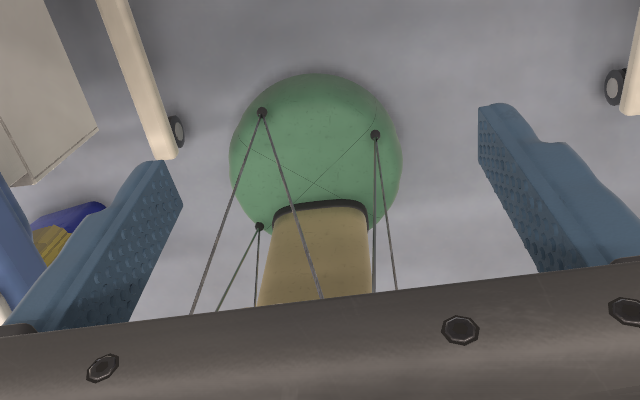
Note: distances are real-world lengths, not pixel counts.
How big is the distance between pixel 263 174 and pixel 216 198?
0.375 m

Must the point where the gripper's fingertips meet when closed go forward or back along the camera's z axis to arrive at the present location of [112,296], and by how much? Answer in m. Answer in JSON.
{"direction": "back", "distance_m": 0.039}

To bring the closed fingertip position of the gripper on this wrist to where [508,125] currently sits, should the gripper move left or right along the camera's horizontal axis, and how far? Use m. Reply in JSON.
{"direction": "right", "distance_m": 0.053}

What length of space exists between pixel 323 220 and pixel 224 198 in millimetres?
498

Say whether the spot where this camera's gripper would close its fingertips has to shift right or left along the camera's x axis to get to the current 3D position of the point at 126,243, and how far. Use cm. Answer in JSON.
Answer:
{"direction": "left", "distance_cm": 5.3}

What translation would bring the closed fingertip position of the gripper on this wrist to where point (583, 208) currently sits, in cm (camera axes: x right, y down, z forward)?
(5.4, 1.6, -6.1)

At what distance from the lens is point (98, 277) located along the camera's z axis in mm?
108

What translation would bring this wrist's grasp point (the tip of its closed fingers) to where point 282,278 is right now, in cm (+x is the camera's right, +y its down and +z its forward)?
(-8.9, 20.0, 91.1)

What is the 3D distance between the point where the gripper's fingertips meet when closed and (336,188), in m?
1.156

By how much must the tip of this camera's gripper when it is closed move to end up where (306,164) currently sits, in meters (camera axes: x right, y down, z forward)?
(-0.038, -0.087, 1.118)

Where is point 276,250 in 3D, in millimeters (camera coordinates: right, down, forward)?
(-114, 133, 1174)

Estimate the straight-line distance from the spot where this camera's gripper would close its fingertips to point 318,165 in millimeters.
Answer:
1121

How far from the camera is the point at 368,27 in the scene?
1281 mm

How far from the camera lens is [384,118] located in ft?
4.152

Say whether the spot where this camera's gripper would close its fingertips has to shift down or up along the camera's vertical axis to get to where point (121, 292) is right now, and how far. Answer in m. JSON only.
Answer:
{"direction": "down", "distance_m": 0.038}

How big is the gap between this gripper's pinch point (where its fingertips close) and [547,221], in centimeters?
7.7

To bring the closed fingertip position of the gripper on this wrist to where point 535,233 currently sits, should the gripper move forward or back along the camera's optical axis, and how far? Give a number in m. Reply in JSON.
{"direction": "back", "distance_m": 0.049}

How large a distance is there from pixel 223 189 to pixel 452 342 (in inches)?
61.50

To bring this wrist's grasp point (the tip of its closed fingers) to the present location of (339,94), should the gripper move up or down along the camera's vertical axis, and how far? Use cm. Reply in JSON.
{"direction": "up", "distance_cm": 27.3}

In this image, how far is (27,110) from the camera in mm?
930
